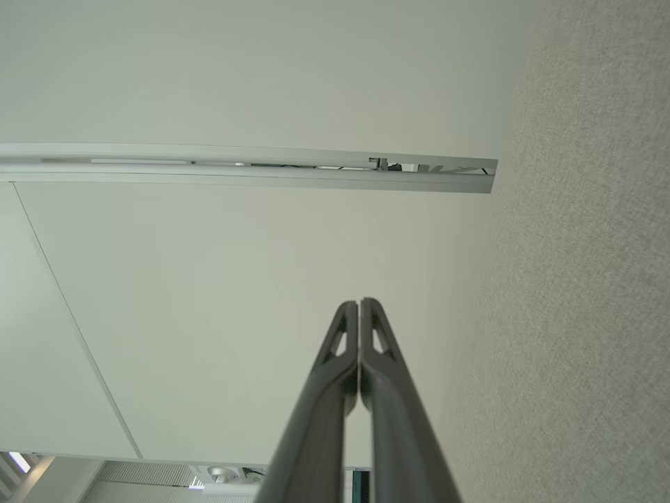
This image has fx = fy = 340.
Question: Which one is more in the foreground, pixel 539,186 or pixel 584,330?
Answer: Pixel 584,330

Question: Does pixel 550,235 or pixel 641,137 sit farther from the camera?
Answer: Pixel 550,235

Question: Quick one: how much further out is pixel 40,433 than pixel 60,147? No need to be exact.
Answer: 351 millimetres

Question: Pixel 292,83 — depth? No need to be exact.
Answer: 518 millimetres

Question: Not the pixel distance, the real one: how far is pixel 641,137 from pixel 292,83? No need to be exact.
Answer: 460 millimetres

